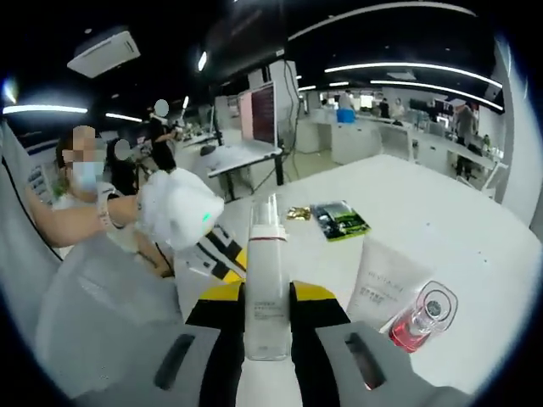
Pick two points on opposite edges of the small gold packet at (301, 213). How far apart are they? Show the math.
Physical span ~ 6.5 cm
Opposite edges: (287, 213), (310, 213)
Apparent span = 310 - 287 = 23 px
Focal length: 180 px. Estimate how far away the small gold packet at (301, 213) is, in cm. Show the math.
Depth = focal length * physical span / apparent span = 180 * 6.5 / 23 = 50.9 cm
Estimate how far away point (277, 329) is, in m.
0.088
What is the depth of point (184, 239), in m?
0.143
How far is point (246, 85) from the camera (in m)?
4.184
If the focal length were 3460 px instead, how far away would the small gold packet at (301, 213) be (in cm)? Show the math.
Depth = focal length * physical span / apparent span = 3460 * 6.5 / 23 = 977.8 cm
